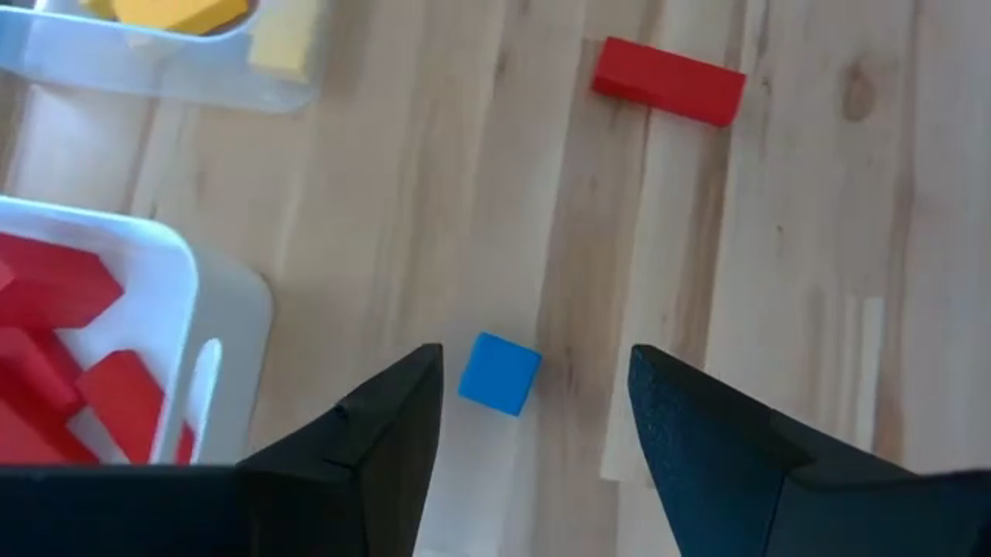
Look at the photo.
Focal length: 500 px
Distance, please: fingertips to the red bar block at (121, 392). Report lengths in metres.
0.234 m
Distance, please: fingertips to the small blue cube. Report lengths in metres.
0.121 m
